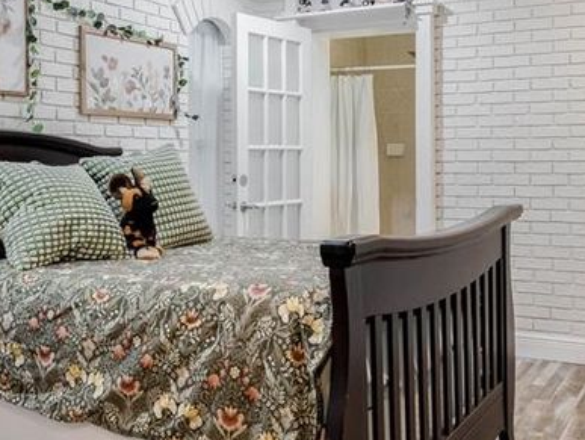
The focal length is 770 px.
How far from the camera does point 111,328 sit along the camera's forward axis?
2.13 metres

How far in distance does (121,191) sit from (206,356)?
126 centimetres

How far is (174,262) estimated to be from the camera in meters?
2.70

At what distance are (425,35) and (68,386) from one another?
3.44m

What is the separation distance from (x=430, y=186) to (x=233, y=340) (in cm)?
316

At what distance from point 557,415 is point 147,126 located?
2.62 m

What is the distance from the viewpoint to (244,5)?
209 inches

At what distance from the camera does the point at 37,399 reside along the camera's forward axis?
2.25 meters

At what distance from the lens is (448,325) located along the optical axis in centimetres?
242

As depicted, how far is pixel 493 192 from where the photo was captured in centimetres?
477

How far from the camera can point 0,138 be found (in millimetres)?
3332

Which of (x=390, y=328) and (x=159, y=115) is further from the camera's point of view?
(x=159, y=115)

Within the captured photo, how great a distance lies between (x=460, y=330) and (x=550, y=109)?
2488mm

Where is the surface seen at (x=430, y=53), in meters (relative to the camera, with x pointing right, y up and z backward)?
(0.88, 1.07, -4.84)

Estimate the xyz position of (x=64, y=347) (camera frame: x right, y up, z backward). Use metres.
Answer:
(-0.64, -0.35, -2.20)

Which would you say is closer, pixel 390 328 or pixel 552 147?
pixel 390 328

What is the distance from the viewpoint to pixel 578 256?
457cm

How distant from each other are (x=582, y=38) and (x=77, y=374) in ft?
11.7

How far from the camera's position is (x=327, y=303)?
1.88m

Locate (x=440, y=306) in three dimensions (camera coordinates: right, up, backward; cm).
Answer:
(44, -25, -233)

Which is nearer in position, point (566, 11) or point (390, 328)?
point (390, 328)
